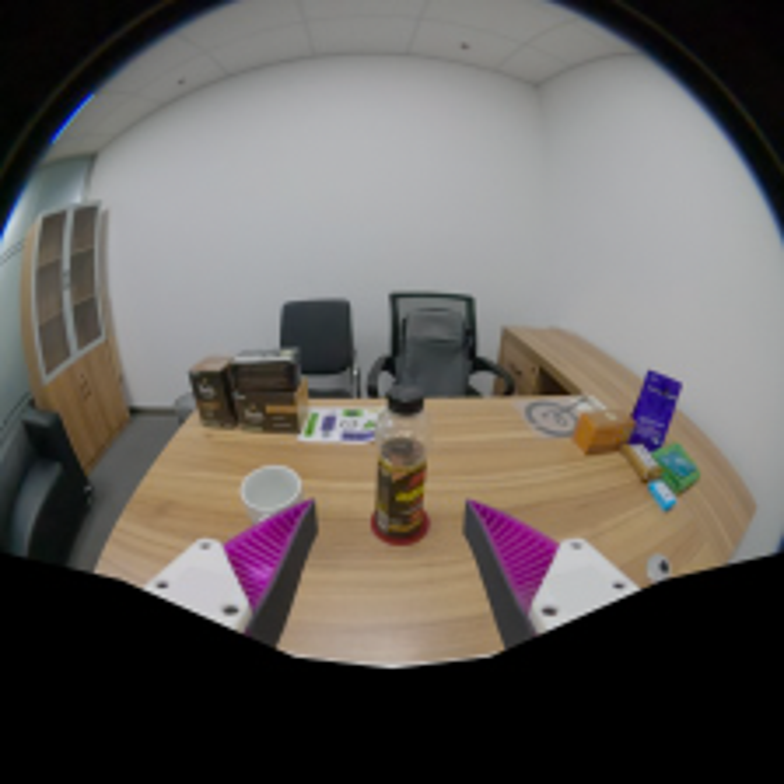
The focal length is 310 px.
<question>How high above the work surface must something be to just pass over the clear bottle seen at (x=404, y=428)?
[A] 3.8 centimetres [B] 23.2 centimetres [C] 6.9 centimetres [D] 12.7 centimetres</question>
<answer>[B]</answer>
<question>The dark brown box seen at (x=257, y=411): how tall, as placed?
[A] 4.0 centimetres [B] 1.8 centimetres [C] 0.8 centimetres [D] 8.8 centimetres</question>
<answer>[D]</answer>
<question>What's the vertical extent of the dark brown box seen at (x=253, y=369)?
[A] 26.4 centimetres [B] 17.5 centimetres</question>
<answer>[B]</answer>
